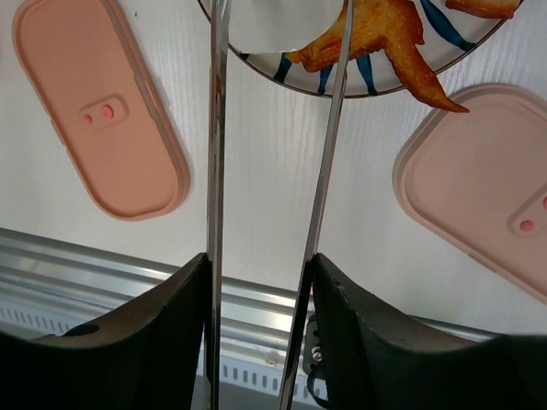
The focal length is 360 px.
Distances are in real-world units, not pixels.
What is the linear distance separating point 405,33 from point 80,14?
0.223m

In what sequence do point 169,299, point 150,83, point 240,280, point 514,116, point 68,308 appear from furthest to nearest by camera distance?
1. point 68,308
2. point 240,280
3. point 150,83
4. point 514,116
5. point 169,299

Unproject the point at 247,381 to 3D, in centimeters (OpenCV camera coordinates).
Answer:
(-2.7, 18.6, 37.8)

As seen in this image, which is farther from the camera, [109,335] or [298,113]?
[298,113]

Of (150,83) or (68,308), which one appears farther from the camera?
(68,308)

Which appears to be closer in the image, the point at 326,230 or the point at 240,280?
the point at 326,230

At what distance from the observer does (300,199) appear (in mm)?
280

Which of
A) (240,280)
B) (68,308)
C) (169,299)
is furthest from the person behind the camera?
(68,308)

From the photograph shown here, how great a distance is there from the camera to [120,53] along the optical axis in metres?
0.259

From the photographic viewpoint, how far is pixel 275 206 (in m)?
0.288

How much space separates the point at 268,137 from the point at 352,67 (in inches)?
2.99

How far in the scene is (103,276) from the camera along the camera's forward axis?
37.2cm

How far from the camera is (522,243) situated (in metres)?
0.247

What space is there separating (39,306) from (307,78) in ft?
1.345

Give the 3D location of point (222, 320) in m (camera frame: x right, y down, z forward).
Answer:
(-0.050, 0.114, 0.354)

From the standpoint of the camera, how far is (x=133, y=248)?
346 millimetres

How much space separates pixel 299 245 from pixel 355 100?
0.404ft

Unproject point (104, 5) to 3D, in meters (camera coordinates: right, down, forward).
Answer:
(-0.117, -0.138, 0.245)

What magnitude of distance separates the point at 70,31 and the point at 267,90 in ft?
0.508

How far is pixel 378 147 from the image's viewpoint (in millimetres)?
248

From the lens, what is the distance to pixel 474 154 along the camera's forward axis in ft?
0.759

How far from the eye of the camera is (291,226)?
0.292 m

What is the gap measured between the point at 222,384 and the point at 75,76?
334 mm
